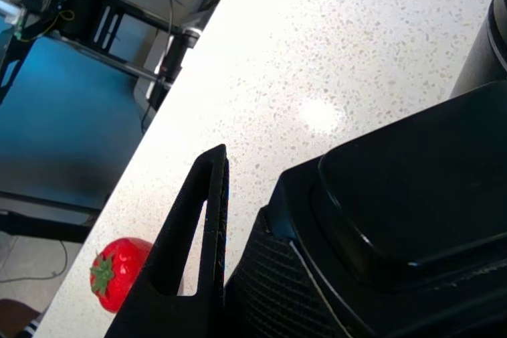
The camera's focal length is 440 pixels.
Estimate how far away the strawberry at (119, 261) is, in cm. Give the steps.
Physical size ≈ 6.8 cm
Edge pixels: (99, 300), (132, 237)
Size in pixels = √((132 - 99)² + (300 - 237)²) = 71 px
Depth = focal length · physical size / size in pixels = 440 · 6.8 / 71 = 42.1 cm
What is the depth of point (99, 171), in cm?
191.3
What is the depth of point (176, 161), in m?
0.498
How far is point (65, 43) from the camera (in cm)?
114.3
